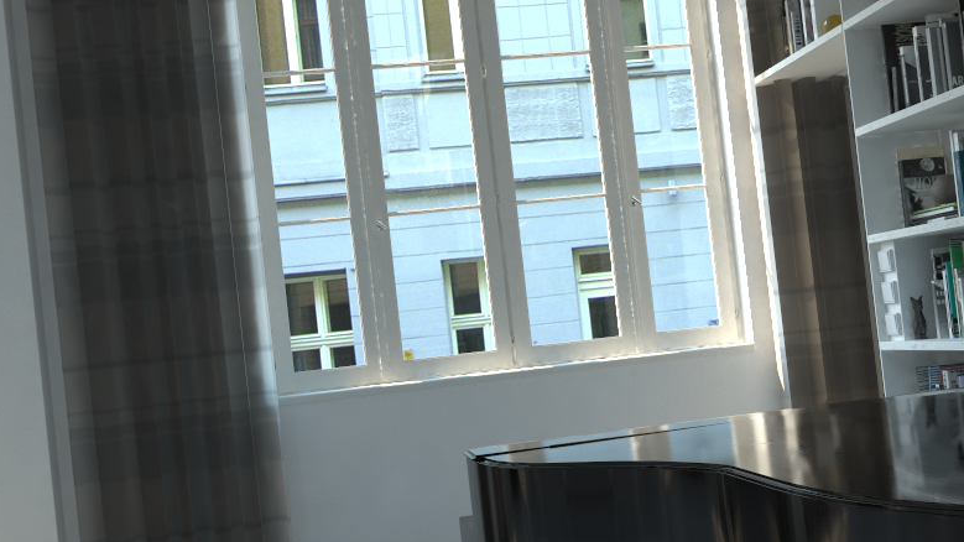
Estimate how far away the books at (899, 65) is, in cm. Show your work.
Opposite edges: (895, 23), (904, 108)
True size ≈ 28.9 cm
Size in pixels = √((904 − 895)² + (108 − 23)²) = 85 px
Focal length ≈ 1100 px
Distance from the camera = focal length × true size / size in pixels = 1100 × 28.9 / 85 = 374.0 cm
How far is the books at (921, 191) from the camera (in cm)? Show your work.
Opposite edges: (912, 157), (912, 224)
True size ≈ 23.1 cm
Size in pixels = 224 − 157 = 67 px
Distance from the camera = focal length × true size / size in pixels = 1100 × 23.1 / 67 = 379.3 cm
